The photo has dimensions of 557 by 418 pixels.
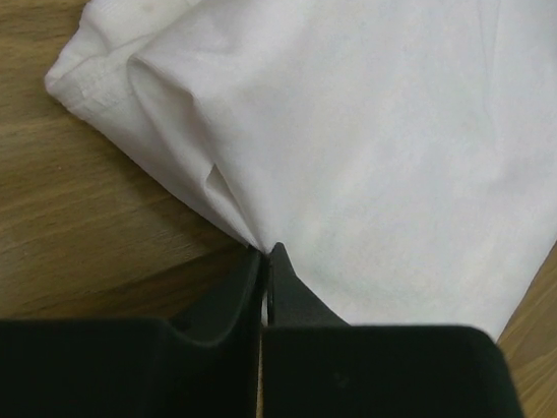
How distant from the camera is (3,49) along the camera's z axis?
116 millimetres

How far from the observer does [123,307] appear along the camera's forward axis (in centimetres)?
13.3

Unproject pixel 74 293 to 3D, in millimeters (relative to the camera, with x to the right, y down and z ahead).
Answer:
(-64, 26, 126)

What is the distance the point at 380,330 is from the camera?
0.109 ft

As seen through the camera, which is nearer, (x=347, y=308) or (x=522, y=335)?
(x=347, y=308)

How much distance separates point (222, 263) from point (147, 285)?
0.028m

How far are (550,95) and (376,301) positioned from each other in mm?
166

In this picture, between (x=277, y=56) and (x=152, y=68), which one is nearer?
(x=152, y=68)

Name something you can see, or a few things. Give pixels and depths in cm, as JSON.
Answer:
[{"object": "brown wooden table", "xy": [47, 217], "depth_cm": 12.2}, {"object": "white t-shirt", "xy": [381, 135], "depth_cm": 17.0}]

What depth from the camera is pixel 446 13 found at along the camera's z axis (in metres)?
0.187

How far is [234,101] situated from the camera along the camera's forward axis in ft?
0.408

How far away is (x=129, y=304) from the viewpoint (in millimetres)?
134

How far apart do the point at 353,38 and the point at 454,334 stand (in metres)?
0.150

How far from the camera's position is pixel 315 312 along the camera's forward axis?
0.083m

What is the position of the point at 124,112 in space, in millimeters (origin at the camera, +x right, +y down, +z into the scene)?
(-46, -29, 118)

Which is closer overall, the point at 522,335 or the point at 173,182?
the point at 173,182

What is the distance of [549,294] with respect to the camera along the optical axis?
10.73 inches

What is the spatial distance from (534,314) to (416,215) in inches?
6.02
